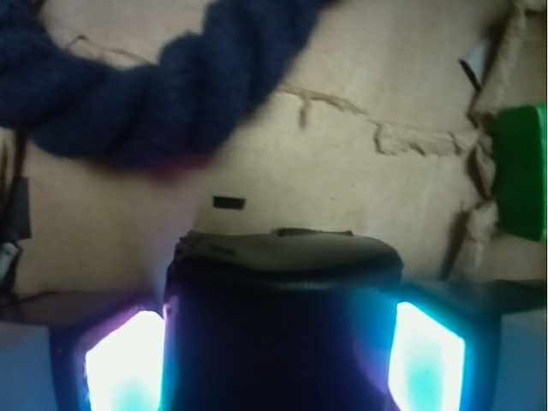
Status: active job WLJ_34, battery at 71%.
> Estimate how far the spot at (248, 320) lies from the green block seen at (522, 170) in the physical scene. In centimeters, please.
6.5 centimetres.
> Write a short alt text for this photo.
Thick twisted rope on worn cardboard
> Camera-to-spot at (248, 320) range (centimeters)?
4.6 centimetres.
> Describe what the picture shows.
A wrist or gripper camera looks down at torn brown cardboard with a thick dark blue rope at the top left, a green object at the right edge, and a dark shape between two glowing lights at the bottom.
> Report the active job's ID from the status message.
WLJ_34
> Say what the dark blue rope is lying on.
The dark blue rope is lying on a torn brown cardboard surface.
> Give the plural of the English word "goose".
Geese
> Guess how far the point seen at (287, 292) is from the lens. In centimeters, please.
4.6 centimetres.
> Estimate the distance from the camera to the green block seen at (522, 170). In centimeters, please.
5.6 centimetres.
